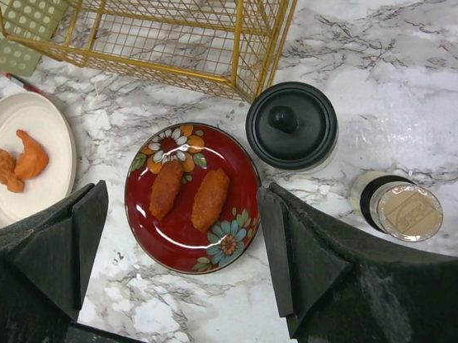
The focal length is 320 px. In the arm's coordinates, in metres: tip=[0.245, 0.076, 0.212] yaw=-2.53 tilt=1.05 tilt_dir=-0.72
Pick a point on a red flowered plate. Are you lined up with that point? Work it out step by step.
Red flowered plate: at (186, 250)
Going straight down, the gripper lands at: (268, 189)
Error right in the image ≈ -0.089 m
Error up in the image ≈ -0.064 m
Image right, in the arm's axes = (cos(yaw), sin(yaw)) = (cos(-2.53), sin(-2.53)) = (-0.819, -0.574)
Image up, in the arm's axes = (-sin(yaw), cos(yaw)) = (0.574, -0.819)
Move = error right × image right + error up × image up = -0.089 × (-0.819, -0.574) + (-0.064) × (0.574, -0.819) = (0.036, 0.104) m
Goal = tip + move = (0.245, 0.076) + (0.036, 0.104) = (0.281, 0.180) m
Distance to move = √(0.036² + 0.104²) = 0.110 m
Lined up (within 0.02 m)? 0.110 ≥ 0.02, so no
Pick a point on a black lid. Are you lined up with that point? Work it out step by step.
Black lid: at (291, 119)
Going straight down, the gripper lands at: (268, 189)
Error right in the image ≈ 0.043 m
Error up in the image ≈ 0.041 m
Image right, in the arm's axes = (cos(yaw), sin(yaw)) = (cos(-2.53), sin(-2.53)) = (-0.819, -0.574)
Image up, in the arm's axes = (-sin(yaw), cos(yaw)) = (0.574, -0.819)
Move = error right × image right + error up × image up = 0.043 × (-0.819, -0.574) + 0.041 × (0.574, -0.819) = (-0.012, -0.058) m
Goal = tip + move = (0.245, 0.076) + (-0.012, -0.058) = (0.233, 0.018) m
Distance to move = √((-0.012)² + (-0.058)²) = 0.059 m
Lined up (within 0.02 m)? 0.059 ≥ 0.02, so no
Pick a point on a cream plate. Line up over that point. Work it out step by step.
Cream plate: at (27, 111)
Going straight down, the gripper lands at: (268, 189)
Error right in the image ≈ -0.339 m
Error up in the image ≈ 0.116 m
Image right, in the arm's axes = (cos(yaw), sin(yaw)) = (cos(-2.53), sin(-2.53)) = (-0.819, -0.574)
Image up, in the arm's axes = (-sin(yaw), cos(yaw)) = (0.574, -0.819)
Move = error right × image right + error up × image up = -0.339 × (-0.819, -0.574) + 0.116 × (0.574, -0.819) = (0.344, 0.100) m
Goal = tip + move = (0.245, 0.076) + (0.344, 0.100) = (0.589, 0.176) m
Distance to move = √(0.344² + 0.100²) = 0.358 m
Lined up before the move (within 0.02 m)? 0.358 ≥ 0.02, so no
